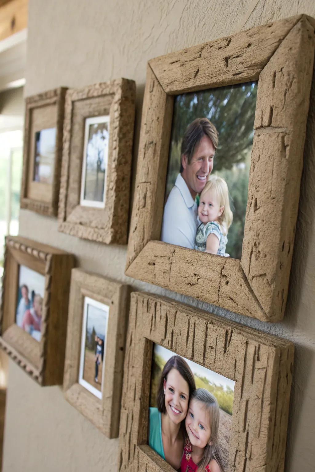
State how much farther from the camera the white photo mat at pixel (83, 344) is than the spot at (265, 209).
Options: 3.0 feet | 1.4 feet
=> 1.4 feet
the depth at the rustic wooden picture frame at pixel (113, 352)?
Options: 4.1 feet | 5.9 feet | 12.1 feet | 8.4 feet
=> 4.1 feet
Work out which of the spot at (118, 271) and the spot at (153, 198) is closer to the camera.
Options: the spot at (118, 271) | the spot at (153, 198)
=> the spot at (153, 198)
Could you estimate how far the spot at (21, 336) is from the camera?
Options: 10.5 feet | 20.6 feet | 5.3 feet
=> 5.3 feet
Q: distance between the rustic wooden picture frame at pixel (113, 352) and the white photo mat at pixel (83, 344)?
Options: 0.4 feet | 0.2 feet
=> 0.4 feet
